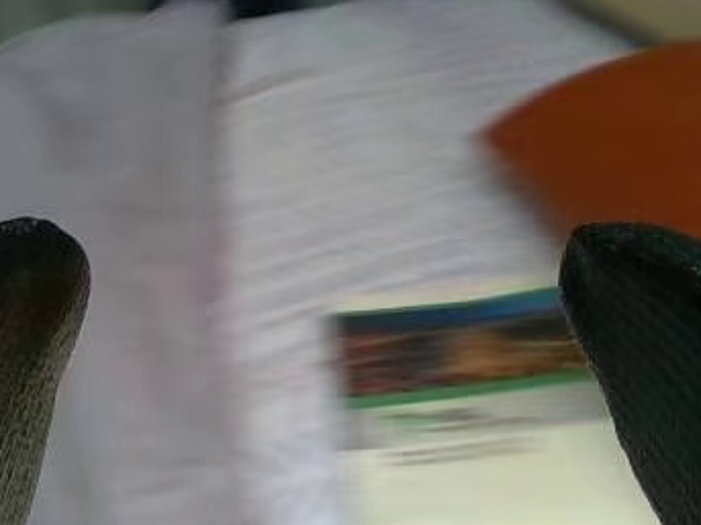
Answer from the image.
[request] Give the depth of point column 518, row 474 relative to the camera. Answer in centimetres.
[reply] 49.1 cm
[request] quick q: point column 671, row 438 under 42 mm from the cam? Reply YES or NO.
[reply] NO
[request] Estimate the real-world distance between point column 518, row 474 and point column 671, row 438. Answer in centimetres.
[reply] 42.2 cm
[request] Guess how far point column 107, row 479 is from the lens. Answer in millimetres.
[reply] 460 mm
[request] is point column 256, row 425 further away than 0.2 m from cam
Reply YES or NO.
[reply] YES
